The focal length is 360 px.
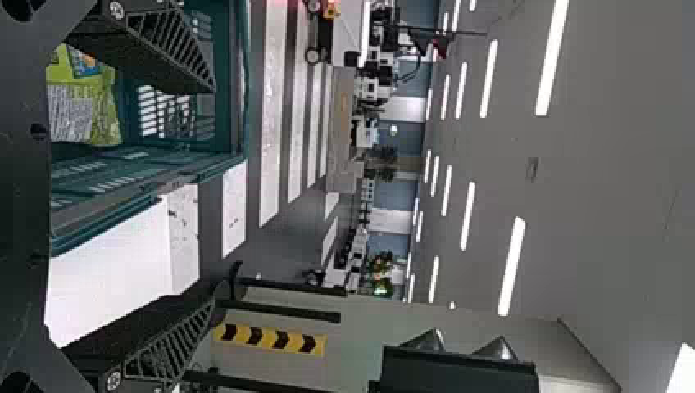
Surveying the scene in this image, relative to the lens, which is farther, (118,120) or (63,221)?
(118,120)

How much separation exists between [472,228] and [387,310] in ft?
11.639

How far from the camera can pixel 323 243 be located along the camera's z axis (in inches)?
284.15

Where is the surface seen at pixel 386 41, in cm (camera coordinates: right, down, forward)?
(99.9, -400.2, 923.9)

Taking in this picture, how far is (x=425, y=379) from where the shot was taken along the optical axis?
1640 millimetres

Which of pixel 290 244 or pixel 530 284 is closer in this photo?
pixel 530 284

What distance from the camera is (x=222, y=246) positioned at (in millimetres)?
2524

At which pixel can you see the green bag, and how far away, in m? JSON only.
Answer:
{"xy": [81, 99], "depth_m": 0.347}

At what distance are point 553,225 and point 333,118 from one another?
14.351 ft

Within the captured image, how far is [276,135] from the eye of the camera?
11.239 feet

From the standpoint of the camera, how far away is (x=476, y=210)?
232.68 inches

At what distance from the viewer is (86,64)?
0.352 meters

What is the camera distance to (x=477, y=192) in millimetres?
5951

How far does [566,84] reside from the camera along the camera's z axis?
3.328m

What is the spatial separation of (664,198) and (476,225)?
3816 millimetres

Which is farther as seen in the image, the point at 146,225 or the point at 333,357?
the point at 333,357

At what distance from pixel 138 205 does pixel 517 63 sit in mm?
5399

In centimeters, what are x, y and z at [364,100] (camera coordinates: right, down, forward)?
(47.5, -263.1, 991.1)
